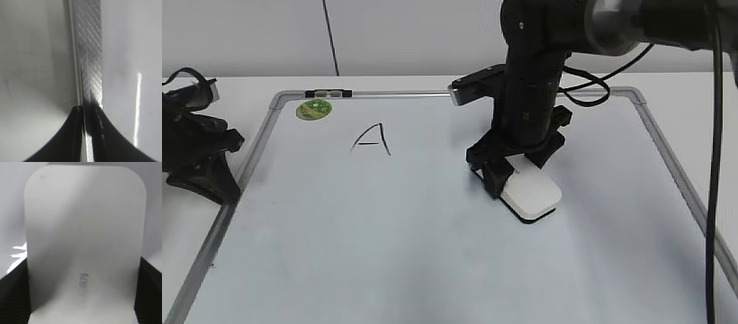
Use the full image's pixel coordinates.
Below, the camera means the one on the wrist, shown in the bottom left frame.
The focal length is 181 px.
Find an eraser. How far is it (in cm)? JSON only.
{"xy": [83, 243], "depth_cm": 9.6}
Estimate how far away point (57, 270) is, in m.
0.099
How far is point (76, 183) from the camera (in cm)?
9.0
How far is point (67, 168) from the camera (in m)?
0.088
